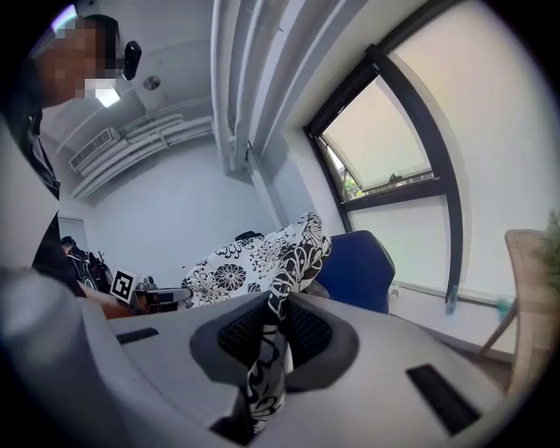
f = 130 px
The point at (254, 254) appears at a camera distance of 0.313 metres.
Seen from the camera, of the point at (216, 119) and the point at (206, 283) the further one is the point at (216, 119).
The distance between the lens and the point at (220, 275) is 0.293 metres.
